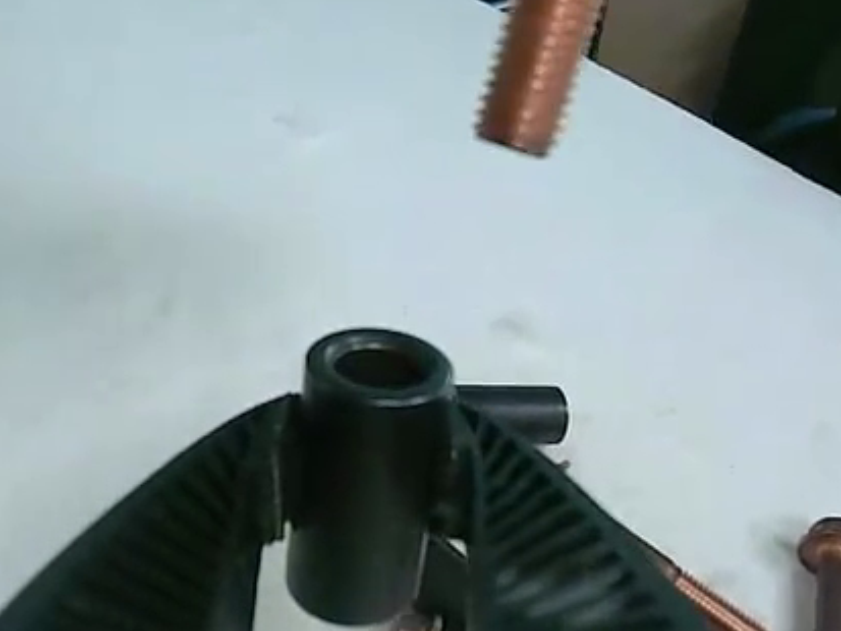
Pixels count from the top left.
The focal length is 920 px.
The estimated depth of the black sleeve from the camera is 112 millimetres.
A gripper closing on the black sleeve needs an opening of about 20 millimetres.
Along its longest axis, the black sleeve measures 39 millimetres.
